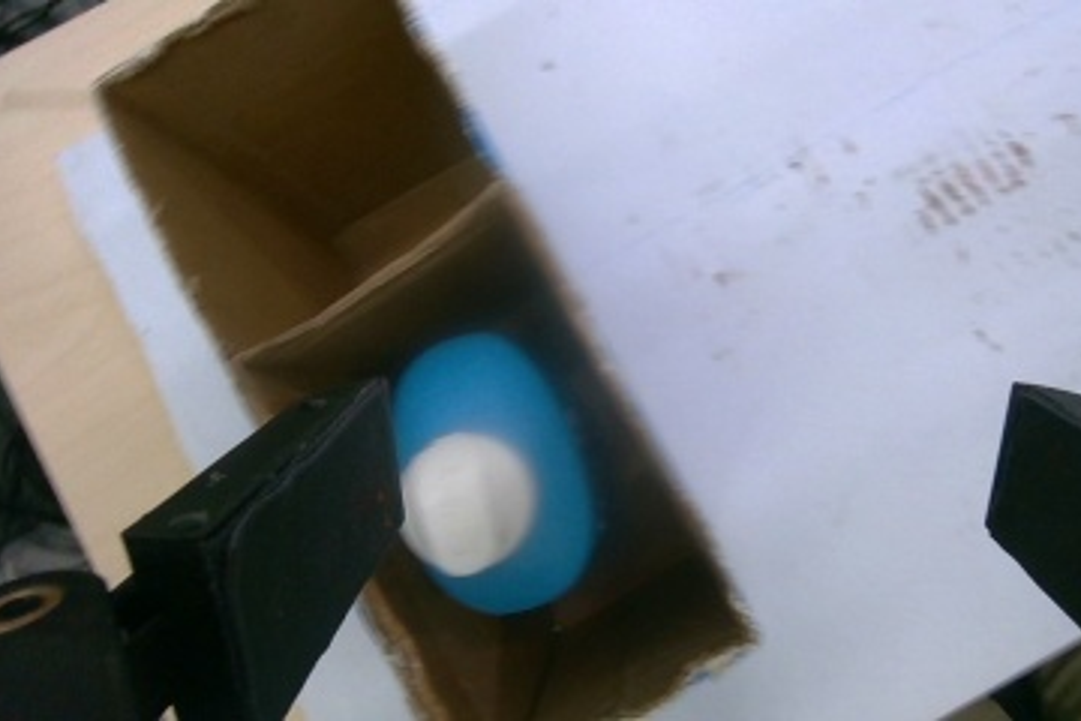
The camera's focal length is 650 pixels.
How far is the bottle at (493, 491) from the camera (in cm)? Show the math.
Physical span ≈ 8.2 cm
Endpoints: (455, 337), (522, 608)
Span in the image = sqrt((522 - 455)^2 + (608 - 337)^2) = 279 px
Depth = focal length * physical span / span in the image = 650 * 8.2 / 279 = 19.1 cm
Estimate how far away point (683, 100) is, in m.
0.360
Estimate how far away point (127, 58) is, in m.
0.373
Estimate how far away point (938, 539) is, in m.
0.340
